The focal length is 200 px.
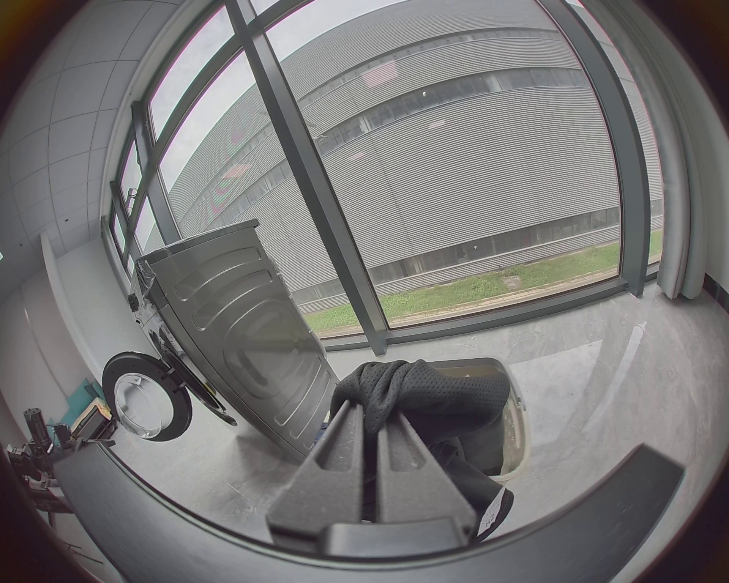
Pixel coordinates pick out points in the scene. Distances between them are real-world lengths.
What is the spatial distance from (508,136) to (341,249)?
87.5cm

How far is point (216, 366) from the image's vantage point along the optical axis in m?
0.408

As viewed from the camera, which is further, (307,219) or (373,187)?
(307,219)

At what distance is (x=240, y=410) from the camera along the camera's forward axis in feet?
1.407

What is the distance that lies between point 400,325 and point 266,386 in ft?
2.624

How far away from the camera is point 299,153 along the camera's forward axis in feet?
2.284

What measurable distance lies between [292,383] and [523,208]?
1.165 m

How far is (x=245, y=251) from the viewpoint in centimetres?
56.5

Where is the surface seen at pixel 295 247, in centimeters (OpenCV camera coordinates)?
(-39.9, -25.0, 107.6)

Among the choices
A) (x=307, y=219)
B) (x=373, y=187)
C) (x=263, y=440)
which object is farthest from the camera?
(x=307, y=219)

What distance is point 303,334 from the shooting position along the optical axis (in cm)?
71.8

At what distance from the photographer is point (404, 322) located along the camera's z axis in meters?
1.125

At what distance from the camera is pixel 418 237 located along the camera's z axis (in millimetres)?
886

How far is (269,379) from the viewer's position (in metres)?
0.537

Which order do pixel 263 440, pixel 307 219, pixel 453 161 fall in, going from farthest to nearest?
pixel 307 219
pixel 453 161
pixel 263 440

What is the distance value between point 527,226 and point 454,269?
406mm

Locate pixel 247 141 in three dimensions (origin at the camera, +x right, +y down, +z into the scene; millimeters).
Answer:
(-644, -822, 813)

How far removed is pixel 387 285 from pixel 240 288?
719 mm

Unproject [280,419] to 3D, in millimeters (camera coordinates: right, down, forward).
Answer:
(-271, 408, 526)

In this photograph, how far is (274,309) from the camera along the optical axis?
0.625 metres

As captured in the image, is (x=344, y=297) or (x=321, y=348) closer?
(x=321, y=348)

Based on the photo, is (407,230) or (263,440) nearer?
(263,440)

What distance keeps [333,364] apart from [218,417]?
2.262 ft
